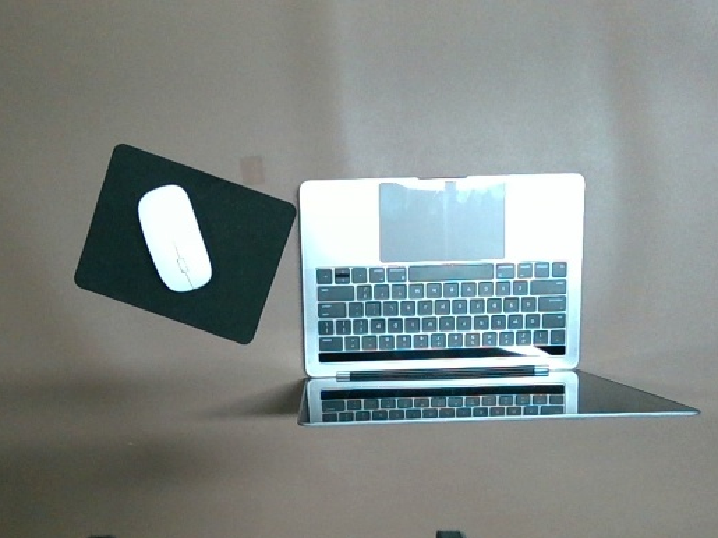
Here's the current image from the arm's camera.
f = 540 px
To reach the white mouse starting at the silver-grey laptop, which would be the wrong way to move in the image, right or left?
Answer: right
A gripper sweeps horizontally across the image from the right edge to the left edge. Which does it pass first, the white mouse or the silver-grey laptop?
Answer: the silver-grey laptop
